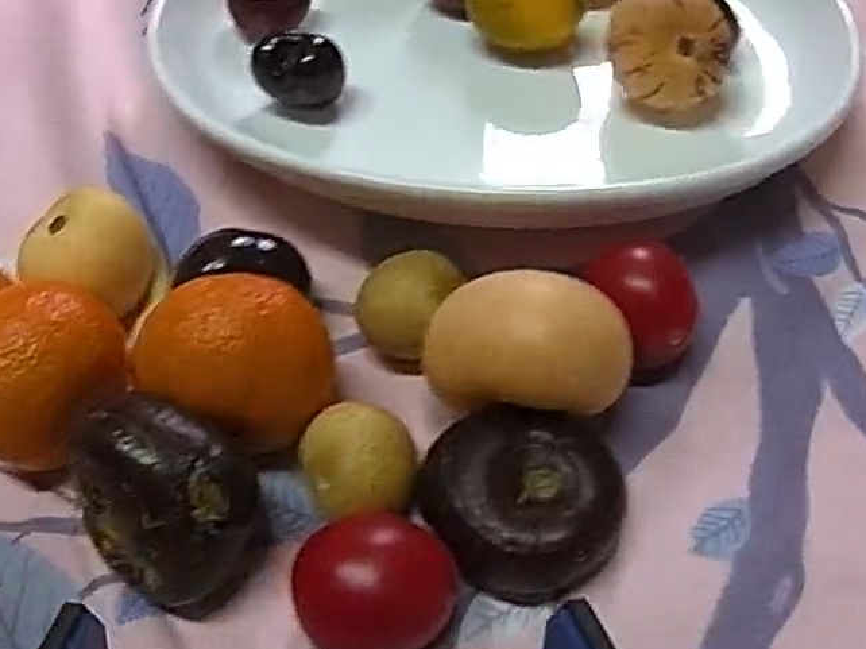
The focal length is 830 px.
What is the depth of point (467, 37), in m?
0.284
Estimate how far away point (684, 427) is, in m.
0.187
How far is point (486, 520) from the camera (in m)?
0.162
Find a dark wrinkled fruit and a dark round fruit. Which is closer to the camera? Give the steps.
Dark wrinkled fruit: pixel (517, 490), depth ≈ 16.4 cm
Dark round fruit: pixel (270, 3), depth ≈ 28.3 cm
Comparison: 16.4 < 28.3
Answer: dark wrinkled fruit
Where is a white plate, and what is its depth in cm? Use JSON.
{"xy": [449, 131], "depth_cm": 25.3}
